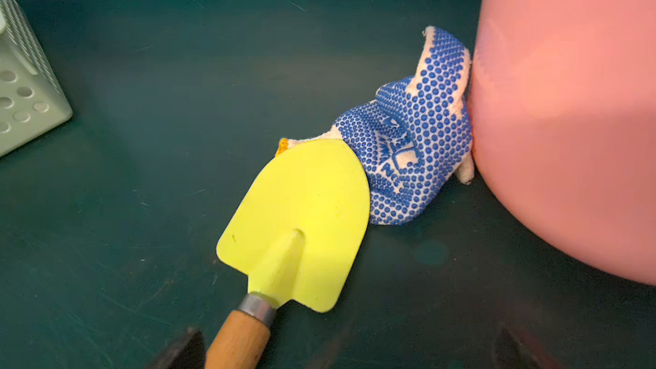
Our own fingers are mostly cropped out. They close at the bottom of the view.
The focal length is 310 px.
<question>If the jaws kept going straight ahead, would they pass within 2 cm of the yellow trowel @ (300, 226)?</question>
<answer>No</answer>
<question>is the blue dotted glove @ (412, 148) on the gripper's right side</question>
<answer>Yes</answer>
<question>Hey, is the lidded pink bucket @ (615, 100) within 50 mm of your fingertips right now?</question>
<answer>No</answer>
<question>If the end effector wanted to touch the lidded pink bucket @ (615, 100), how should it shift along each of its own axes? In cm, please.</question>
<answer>Shift 8.8 cm to the right, 6.1 cm up and 4.2 cm forward.</answer>
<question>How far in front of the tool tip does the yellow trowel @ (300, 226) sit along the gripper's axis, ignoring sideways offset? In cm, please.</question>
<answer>8.7 cm along the approach axis.</answer>
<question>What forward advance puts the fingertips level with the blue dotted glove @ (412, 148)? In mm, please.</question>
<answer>The blue dotted glove @ (412, 148): 110 mm.</answer>
